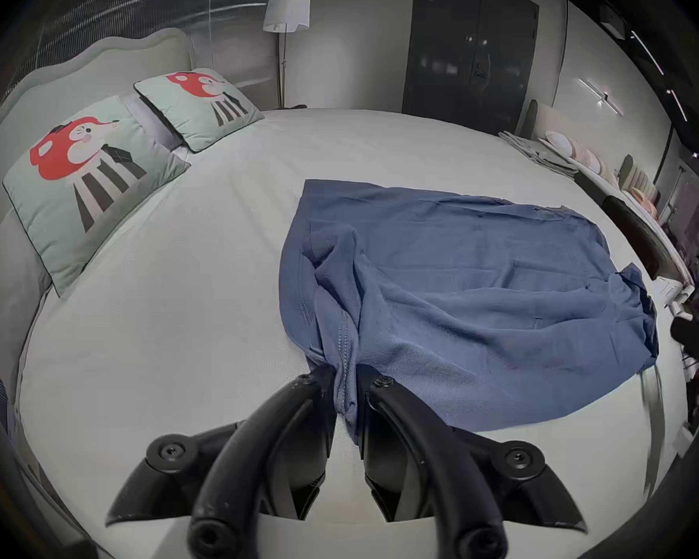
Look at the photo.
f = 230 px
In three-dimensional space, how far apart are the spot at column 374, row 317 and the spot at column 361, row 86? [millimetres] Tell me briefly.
Looks like 2627 millimetres.
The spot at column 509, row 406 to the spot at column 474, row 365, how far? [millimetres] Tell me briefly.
Close to 49 millimetres.
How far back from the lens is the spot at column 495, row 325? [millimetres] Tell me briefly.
Roughly 176 millimetres.
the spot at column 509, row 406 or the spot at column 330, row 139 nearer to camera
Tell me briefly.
The spot at column 509, row 406, by the look of it.
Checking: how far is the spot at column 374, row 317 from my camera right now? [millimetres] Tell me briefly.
It's about 171 millimetres away.
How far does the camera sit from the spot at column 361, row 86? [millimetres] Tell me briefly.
Approximately 1787 millimetres.
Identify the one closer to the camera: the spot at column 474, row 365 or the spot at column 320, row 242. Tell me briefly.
It's the spot at column 474, row 365.
